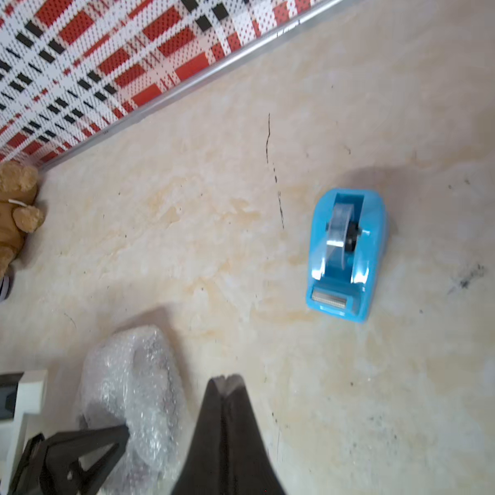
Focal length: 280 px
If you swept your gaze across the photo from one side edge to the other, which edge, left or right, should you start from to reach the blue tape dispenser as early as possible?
Right
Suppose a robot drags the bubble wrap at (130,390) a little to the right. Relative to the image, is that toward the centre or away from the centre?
Toward the centre
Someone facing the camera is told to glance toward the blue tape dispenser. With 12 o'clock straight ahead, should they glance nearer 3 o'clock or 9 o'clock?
9 o'clock
